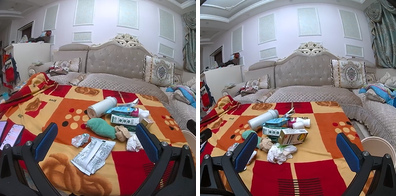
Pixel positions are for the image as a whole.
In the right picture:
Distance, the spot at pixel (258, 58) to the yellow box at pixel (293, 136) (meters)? 2.23 m
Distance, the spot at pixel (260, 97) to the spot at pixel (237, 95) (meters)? 0.61 m
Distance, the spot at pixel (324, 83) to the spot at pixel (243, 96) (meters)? 1.44 m
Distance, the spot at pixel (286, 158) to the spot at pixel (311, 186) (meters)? 0.13 m
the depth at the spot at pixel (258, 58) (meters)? 1.99 m
